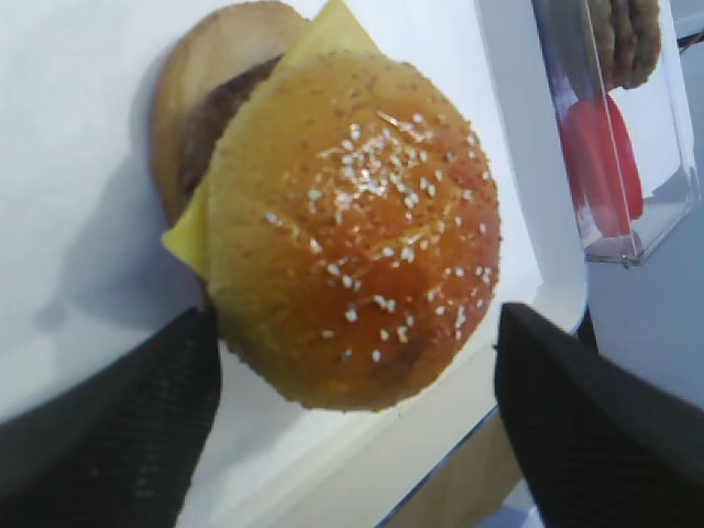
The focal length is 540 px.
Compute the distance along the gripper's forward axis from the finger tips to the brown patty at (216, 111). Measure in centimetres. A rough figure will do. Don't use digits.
Three centimetres.
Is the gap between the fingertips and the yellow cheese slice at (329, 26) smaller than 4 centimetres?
No.
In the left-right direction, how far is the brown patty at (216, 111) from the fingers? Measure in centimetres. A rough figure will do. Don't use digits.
Three centimetres to the left.
